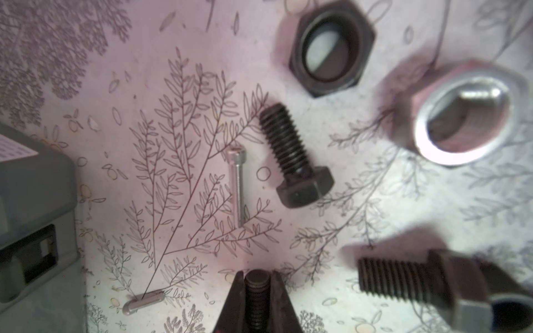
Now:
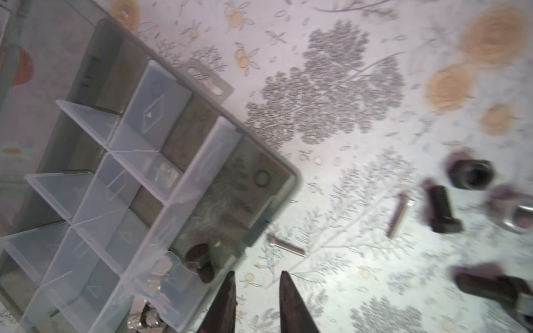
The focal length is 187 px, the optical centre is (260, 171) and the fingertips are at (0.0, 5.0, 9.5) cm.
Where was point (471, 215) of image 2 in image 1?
[360, 147]
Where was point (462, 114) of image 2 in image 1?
out of view
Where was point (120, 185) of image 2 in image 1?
out of view
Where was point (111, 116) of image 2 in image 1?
out of view
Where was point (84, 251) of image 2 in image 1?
out of view
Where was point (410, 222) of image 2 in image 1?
[261, 190]
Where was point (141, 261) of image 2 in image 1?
out of view
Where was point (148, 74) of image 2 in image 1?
out of view
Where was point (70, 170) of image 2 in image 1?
out of view
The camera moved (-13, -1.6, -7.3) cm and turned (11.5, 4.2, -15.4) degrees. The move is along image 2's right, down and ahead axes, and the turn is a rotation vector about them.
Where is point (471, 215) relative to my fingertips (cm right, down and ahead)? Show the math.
In image 1: (360, 147)
Lens distortion: small
With the camera's turn undone = (360, 147) rotated by (-11.5, -4.2, 15.4) degrees = (342, 209)
Disparity in x = 342 - 471 = -129 px
Pixels from centre = 342 - 260 = 82 px
Depth = (focal length × move right - pixels from centre × move ahead) / disparity = (187 × (-13) - 82 × (-7.3)) / (-129) = (-2431 - (-598.6)) / (-129) = -1832.4 / (-129) = 14.2 cm
Right of the camera ≈ 16.1 cm
Down from the camera ≈ 3.1 cm
Offset = (right, down, depth) - fingertips = (16.1, 3.1, 14.2) - (0.0, 5.0, 9.5) = (16.1, -1.9, 4.7) cm
Would the fingertips close on that exact spot? no
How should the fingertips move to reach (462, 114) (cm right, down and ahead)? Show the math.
In image 1: out of view, so can't triangulate
Estimated depth ≈ 13.7 cm
Right of the camera ≈ 14.8 cm
Down from the camera ≈ -4.0 cm
Offset = (right, down, depth) - fingertips = (14.8, -4.0, 13.7) - (0.0, 5.0, 9.5) = (14.8, -9.0, 4.2) cm
Would the fingertips close on that exact spot? no
